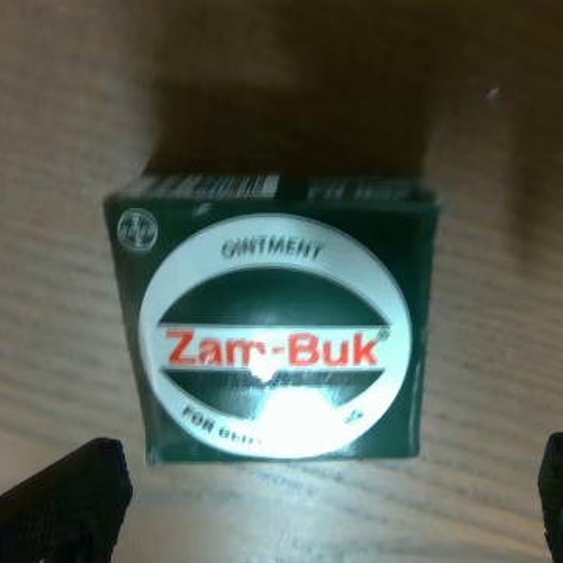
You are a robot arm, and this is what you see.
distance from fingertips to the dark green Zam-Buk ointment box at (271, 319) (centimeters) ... 3
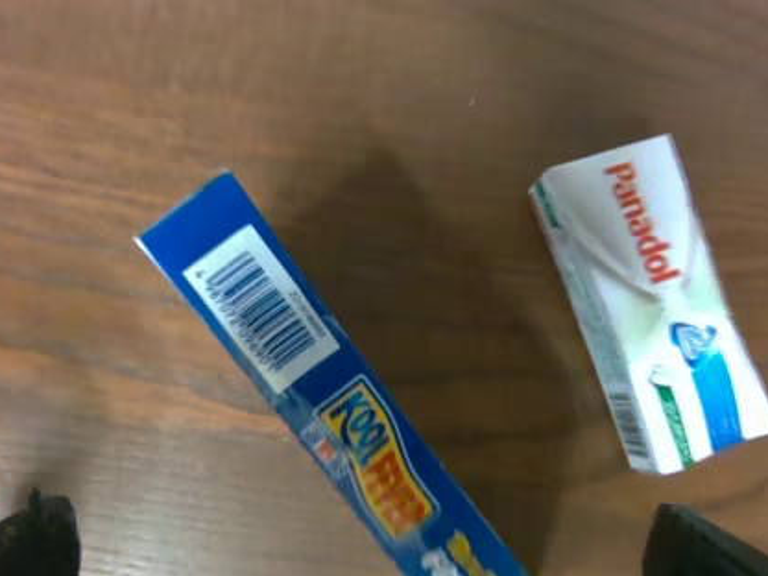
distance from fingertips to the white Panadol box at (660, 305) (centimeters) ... 17
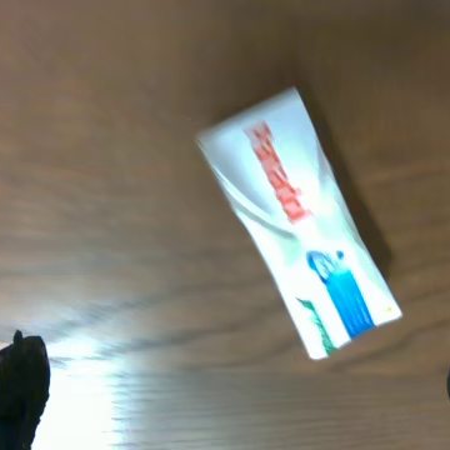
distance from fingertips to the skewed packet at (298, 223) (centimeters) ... 10
